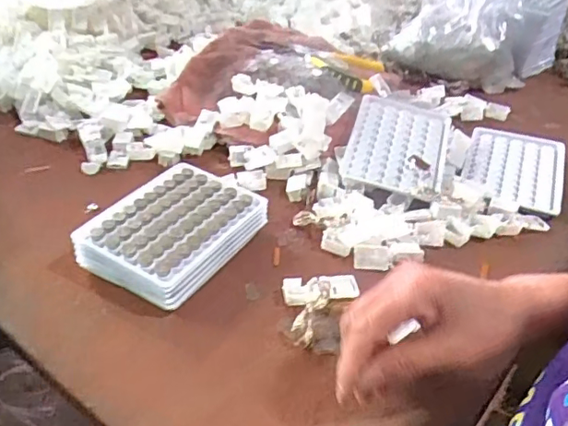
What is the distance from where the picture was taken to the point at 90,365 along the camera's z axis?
1.194 ft

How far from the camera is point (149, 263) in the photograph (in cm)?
40.0

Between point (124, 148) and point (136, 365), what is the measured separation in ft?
0.86

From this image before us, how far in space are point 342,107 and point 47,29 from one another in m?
0.36

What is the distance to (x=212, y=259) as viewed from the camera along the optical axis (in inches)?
16.92

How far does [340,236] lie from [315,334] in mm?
106

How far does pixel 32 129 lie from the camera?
23.06 inches

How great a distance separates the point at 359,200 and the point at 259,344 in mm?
182

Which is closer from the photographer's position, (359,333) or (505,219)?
(359,333)

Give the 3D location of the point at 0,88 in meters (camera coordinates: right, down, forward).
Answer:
(-0.304, -0.134, 0.611)

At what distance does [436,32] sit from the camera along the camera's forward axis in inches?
29.77

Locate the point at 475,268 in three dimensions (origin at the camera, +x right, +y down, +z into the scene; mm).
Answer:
(162, 47, 475)

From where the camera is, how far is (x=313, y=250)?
1.554 feet

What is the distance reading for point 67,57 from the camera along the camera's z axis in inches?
25.72

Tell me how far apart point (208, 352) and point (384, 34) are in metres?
0.65

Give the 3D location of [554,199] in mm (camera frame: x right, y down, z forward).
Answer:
(260, -13, 542)

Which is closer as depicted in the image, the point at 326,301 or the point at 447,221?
the point at 326,301

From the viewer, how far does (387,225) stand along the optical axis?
0.49 m

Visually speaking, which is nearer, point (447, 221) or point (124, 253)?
point (124, 253)

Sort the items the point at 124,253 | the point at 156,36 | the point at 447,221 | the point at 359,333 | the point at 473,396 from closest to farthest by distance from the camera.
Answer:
the point at 359,333, the point at 473,396, the point at 124,253, the point at 447,221, the point at 156,36

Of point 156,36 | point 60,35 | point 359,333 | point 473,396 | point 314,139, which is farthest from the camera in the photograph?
point 156,36

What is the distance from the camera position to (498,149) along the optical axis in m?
0.61

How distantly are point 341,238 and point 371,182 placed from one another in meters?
0.08
